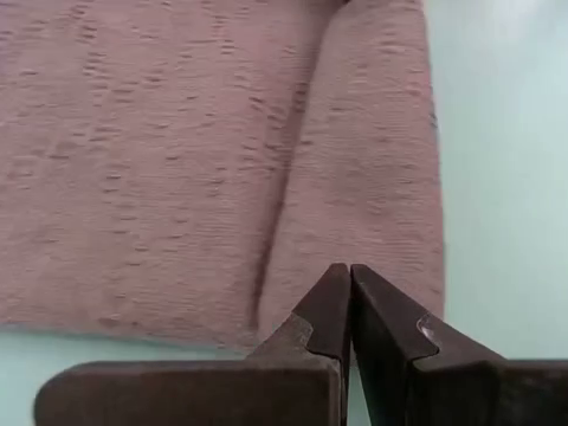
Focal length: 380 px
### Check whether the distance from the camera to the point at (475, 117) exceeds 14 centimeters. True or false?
True

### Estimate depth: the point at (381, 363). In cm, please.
7 centimeters

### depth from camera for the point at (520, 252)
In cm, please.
16 centimeters

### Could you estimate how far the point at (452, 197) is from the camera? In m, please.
0.18 meters

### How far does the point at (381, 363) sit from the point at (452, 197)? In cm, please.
13 centimeters

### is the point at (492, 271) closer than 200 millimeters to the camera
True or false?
True

